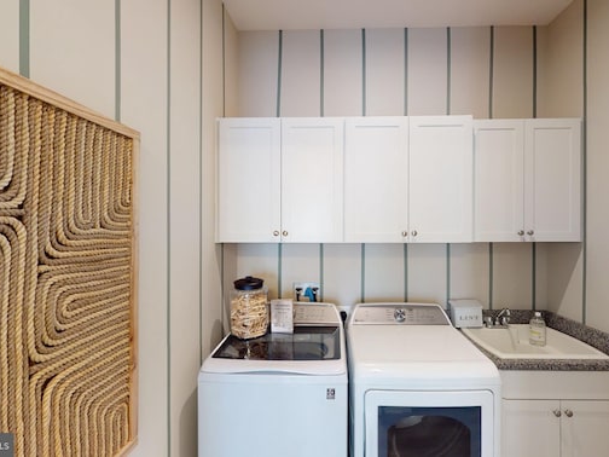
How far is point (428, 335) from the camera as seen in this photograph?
1.62m

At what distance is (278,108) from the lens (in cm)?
208

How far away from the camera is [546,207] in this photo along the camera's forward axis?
1649 mm

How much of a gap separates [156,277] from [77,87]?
25.3 inches

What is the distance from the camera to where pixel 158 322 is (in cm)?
119

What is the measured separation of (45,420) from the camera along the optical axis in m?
0.71

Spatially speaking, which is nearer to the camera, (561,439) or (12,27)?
(12,27)

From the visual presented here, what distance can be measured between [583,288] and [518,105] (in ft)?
3.95

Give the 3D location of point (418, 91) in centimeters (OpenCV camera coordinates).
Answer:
(77, -92, 198)

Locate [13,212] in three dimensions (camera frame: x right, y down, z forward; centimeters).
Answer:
(-57, -3, 64)

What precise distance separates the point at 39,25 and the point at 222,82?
1162 mm

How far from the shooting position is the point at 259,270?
81.9 inches

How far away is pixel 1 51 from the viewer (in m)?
0.67

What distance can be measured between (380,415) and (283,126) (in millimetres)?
1515

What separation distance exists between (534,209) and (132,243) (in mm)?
1992

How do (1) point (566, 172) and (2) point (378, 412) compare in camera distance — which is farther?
(1) point (566, 172)

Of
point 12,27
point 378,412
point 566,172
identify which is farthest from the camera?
point 566,172

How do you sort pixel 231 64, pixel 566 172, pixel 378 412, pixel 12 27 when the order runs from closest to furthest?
pixel 12 27 < pixel 378 412 < pixel 566 172 < pixel 231 64

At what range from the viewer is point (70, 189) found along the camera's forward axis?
0.77m

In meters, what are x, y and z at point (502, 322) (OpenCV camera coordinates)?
(1.29, 0.61, 1.88)

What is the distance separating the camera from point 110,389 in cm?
89

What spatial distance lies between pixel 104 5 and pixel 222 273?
4.32ft

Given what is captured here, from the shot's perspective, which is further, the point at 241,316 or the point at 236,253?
the point at 236,253
